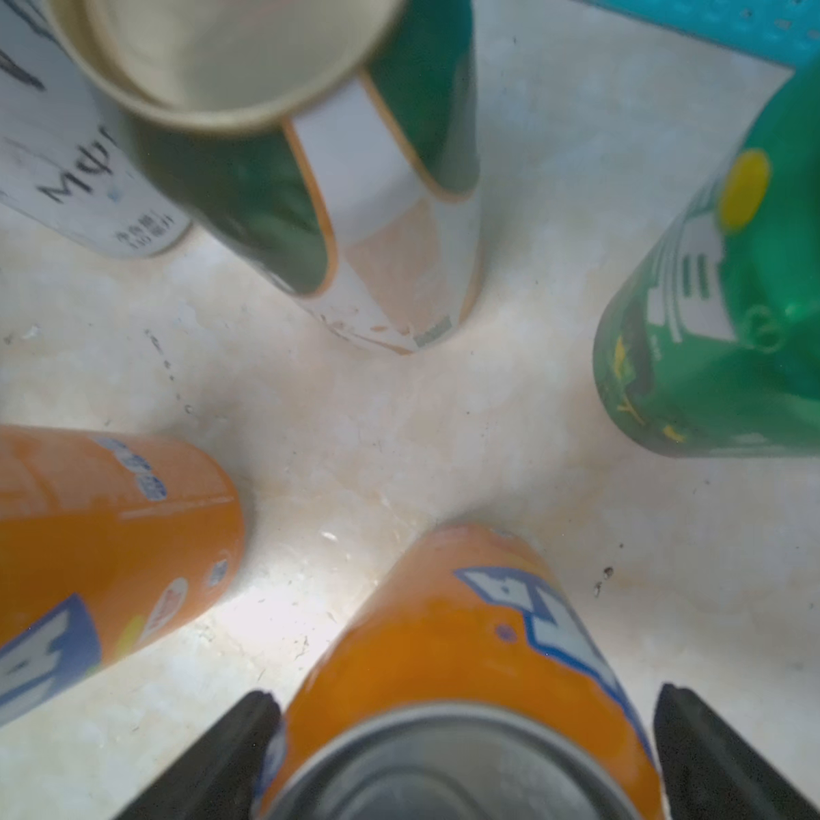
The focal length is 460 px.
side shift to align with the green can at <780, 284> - Right 4.2 cm.
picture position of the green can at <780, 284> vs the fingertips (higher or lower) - Higher.
